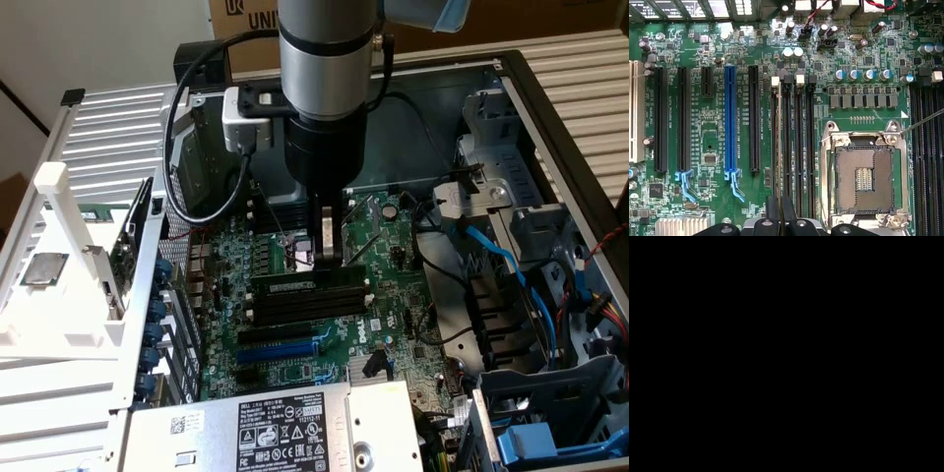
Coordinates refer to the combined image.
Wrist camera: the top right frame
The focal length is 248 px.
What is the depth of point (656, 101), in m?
0.215
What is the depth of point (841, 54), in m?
0.224
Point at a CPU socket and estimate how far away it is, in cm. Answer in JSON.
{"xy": [865, 174], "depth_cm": 21.7}
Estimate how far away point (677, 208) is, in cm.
21.6
